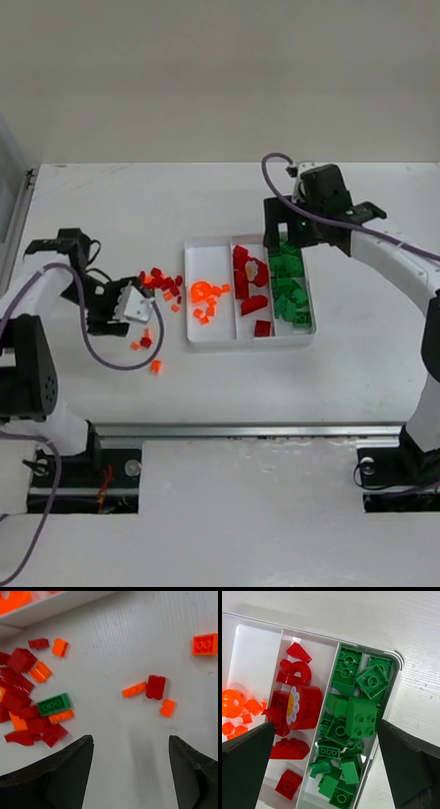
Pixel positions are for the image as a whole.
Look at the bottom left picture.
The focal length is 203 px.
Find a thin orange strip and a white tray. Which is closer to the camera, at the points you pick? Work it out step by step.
Thin orange strip: pixel (134, 689), depth ≈ 19.4 cm
White tray: pixel (48, 609), depth ≈ 17.2 cm
Compare the depths: 17.2 < 19.4
Closer to the camera: white tray
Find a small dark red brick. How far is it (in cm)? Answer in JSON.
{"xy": [155, 686], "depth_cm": 18.5}
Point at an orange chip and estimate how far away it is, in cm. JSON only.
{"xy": [168, 708], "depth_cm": 19.6}
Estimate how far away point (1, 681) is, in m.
0.205
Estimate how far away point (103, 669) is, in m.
0.201
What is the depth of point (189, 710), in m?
0.200
